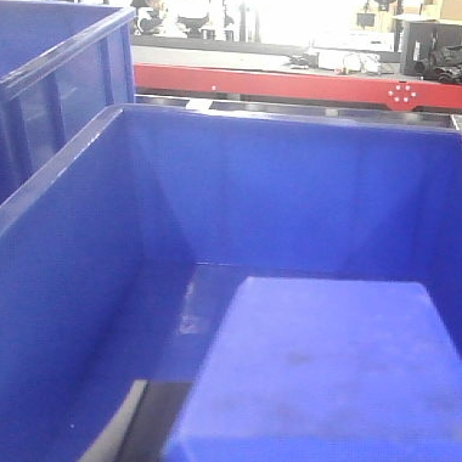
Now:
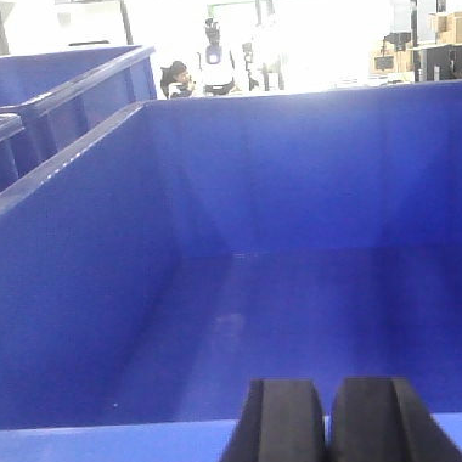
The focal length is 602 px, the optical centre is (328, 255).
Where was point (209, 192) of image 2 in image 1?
[181, 201]
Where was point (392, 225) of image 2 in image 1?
[356, 254]
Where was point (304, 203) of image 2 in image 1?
[274, 223]
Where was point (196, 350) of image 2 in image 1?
[154, 371]
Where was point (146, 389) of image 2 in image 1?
[102, 410]
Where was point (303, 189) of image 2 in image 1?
[274, 209]
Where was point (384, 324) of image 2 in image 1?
hidden
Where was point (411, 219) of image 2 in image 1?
[375, 251]
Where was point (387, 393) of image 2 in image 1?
on the gripper
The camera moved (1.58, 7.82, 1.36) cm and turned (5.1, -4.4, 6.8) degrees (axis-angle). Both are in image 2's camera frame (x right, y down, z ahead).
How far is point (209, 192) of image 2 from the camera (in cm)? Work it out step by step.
In image 1: (181, 201)
Lens distortion: small
Corrected for the turn = (181, 201) rotated by (-5.1, 4.4, -6.8) degrees = (227, 270)
Shift in y = 270 - 192 = 78 px
Pixels from centre = 270 - 255 = 15 px
Depth = (focal length × move down - pixels from centre × move ahead) / shift = (602 × 7.82 - 15 × 1.36) / 78 = (4707.64 - 20.4) / 78 = 4687.24 / 78 = 60.1 cm
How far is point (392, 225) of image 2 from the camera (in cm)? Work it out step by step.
In image 1: (356, 254)
Lens distortion: small
Corrected for the turn = (356, 254) rotated by (-5.1, 4.4, -6.8) degrees = (406, 302)
Shift in y = 302 - 225 = 77 px
Pixels from centre = 302 - 255 = 47 px
Depth = (focal length × move down - pixels from centre × move ahead) / shift = (602 × 7.82 - 47 × 1.36) / 77 = (4707.64 - 63.92) / 77 = 4643.72 / 77 = 60.3 cm
